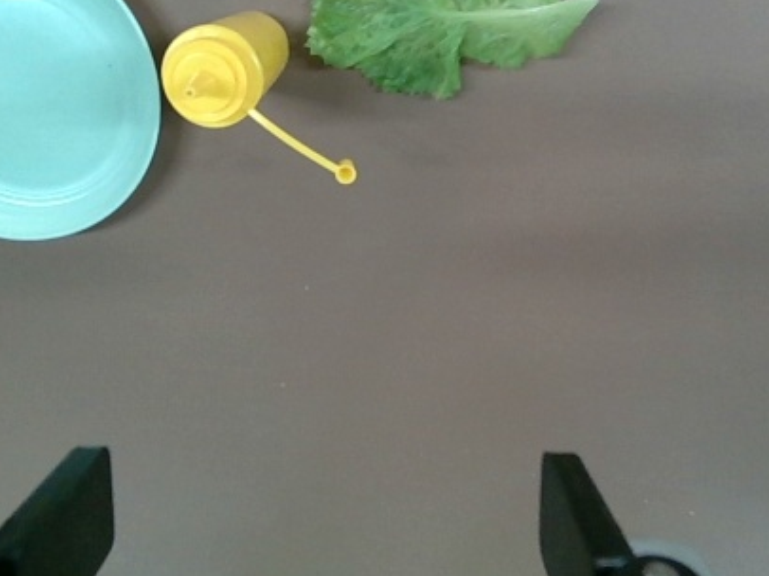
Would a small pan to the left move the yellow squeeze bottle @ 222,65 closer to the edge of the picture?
No
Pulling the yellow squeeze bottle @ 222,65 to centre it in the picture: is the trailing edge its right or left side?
Left
